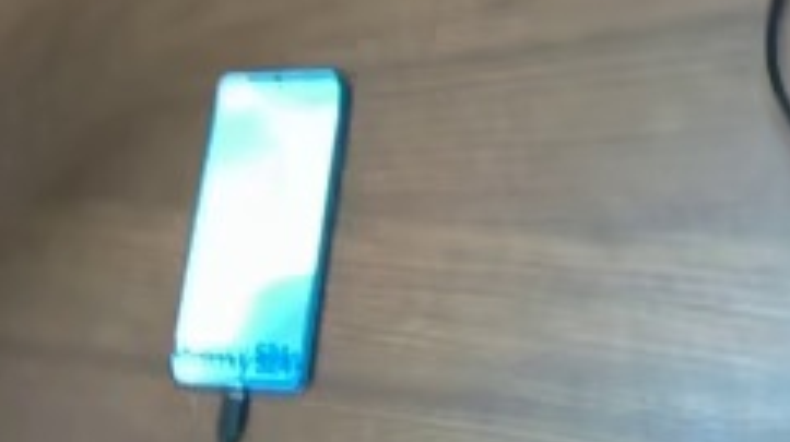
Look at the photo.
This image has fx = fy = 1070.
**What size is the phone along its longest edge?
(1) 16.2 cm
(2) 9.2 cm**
1

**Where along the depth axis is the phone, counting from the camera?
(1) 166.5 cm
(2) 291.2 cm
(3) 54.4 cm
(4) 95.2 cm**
3

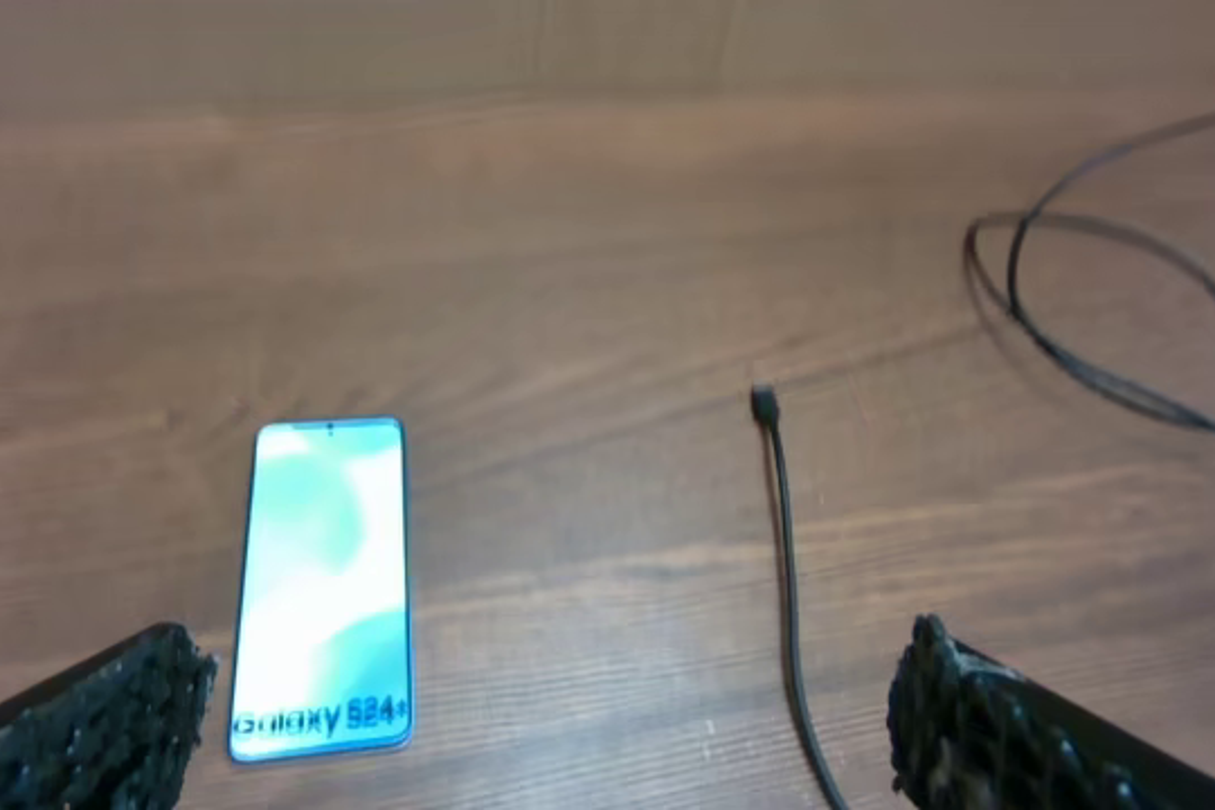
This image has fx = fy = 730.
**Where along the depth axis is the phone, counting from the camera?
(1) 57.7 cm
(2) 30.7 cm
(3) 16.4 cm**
2

